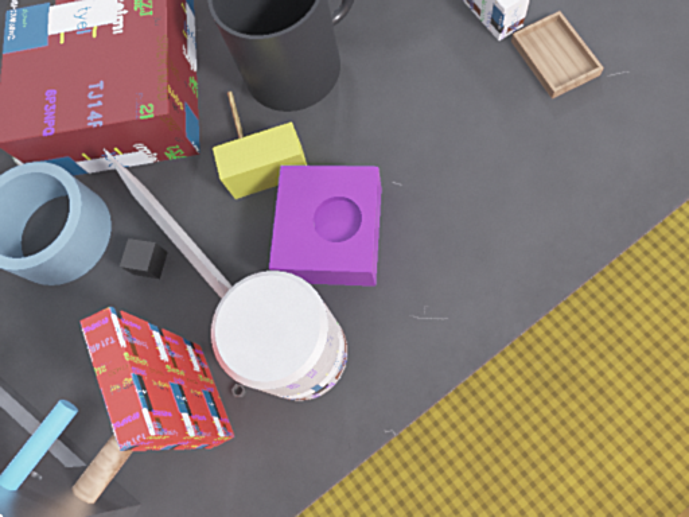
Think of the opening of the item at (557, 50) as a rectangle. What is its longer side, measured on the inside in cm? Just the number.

6.3

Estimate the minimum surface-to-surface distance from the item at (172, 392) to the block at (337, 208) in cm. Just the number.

8.3

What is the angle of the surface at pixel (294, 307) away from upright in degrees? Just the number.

90

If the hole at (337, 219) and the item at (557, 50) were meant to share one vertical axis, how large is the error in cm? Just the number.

24.6

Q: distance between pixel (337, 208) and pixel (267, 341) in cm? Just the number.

14.5

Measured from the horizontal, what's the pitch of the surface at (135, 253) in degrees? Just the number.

0

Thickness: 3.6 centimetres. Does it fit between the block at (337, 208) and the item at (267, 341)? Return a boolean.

false

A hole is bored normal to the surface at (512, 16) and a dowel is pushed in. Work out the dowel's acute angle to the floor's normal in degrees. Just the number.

90

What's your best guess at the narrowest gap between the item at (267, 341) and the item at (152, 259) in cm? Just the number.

10.4

